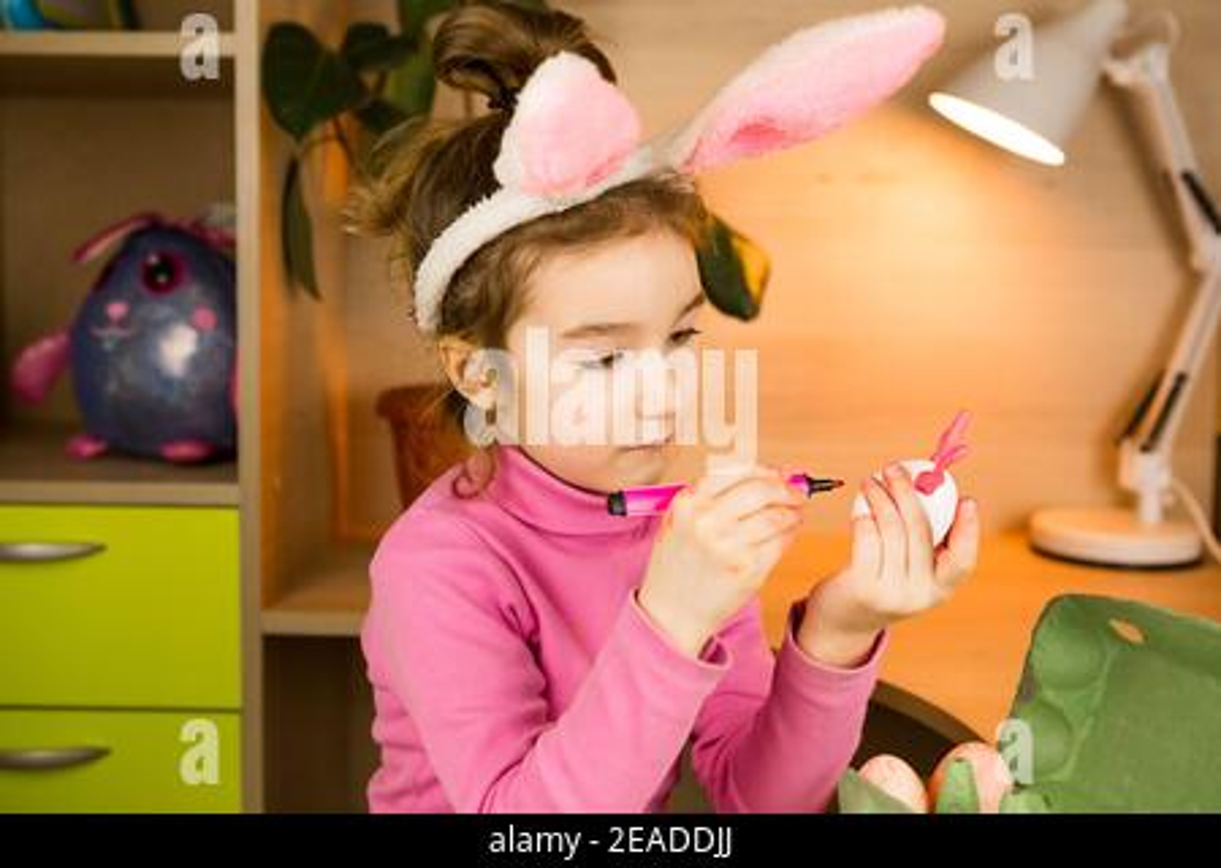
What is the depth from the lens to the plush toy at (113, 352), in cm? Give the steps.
Opposite edges: (150, 212), (150, 460)
Actual size parallel to the image plane: about 21.8 cm
Size in pixels = 460 - 212 = 248 px
Focal length: about 1640 px
Depth = focal length * actual size / size in pixels = 1640 * 21.8 / 248 = 144.2 cm
